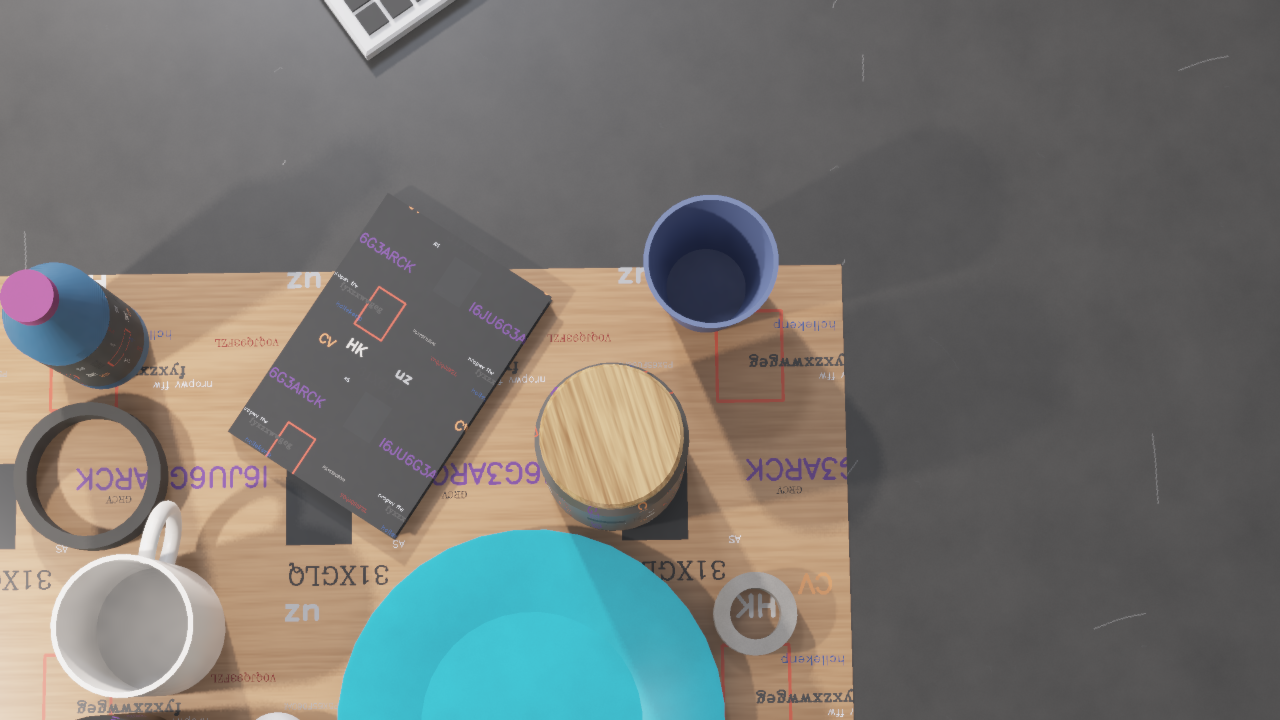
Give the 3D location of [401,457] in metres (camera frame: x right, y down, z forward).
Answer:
(-0.151, 0.062, 1.424)

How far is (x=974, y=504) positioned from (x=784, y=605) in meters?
0.14

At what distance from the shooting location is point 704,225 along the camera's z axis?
1408 mm

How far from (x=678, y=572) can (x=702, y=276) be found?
0.624 feet

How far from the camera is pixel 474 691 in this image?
141.4 cm

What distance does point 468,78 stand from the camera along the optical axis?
1.47 metres

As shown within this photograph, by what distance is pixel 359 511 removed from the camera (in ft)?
4.66

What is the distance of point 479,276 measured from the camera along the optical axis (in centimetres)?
144.1

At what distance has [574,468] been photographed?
1.28 m

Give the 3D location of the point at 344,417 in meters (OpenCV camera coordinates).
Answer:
(-0.187, 0.036, 1.428)

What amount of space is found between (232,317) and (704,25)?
1.184 ft

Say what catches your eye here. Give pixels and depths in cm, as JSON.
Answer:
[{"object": "mug", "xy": [139, 619], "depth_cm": 141.9}]

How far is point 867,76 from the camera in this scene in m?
1.47

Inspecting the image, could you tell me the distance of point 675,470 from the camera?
1.30 m

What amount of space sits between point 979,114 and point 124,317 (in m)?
0.56
